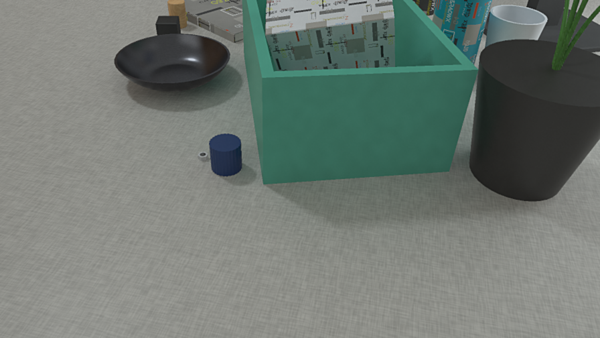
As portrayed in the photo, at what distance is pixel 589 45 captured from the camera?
30.87 inches

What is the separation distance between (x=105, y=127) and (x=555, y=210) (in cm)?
49.2

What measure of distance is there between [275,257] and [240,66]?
0.363 metres

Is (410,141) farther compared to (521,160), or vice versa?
(410,141)

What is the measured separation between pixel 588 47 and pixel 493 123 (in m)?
0.450

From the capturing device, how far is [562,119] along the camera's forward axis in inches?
16.30

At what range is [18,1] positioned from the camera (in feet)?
2.849

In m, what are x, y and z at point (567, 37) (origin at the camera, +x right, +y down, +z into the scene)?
(0.237, -0.116, 0.433)

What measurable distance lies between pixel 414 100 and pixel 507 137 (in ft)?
0.301

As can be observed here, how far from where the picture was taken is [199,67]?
0.686 metres

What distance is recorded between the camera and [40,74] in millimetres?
660

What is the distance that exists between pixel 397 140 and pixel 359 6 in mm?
139

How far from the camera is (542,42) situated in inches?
19.79

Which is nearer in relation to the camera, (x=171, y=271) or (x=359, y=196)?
(x=171, y=271)

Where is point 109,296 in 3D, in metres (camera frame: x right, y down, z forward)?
(-0.149, 0.100, 0.383)

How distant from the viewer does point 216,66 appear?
0.671 m

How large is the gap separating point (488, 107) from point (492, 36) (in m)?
0.249

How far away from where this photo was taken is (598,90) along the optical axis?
1.391 ft

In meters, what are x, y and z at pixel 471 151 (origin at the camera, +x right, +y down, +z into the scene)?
(0.182, -0.019, 0.518)

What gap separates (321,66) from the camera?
1.755ft
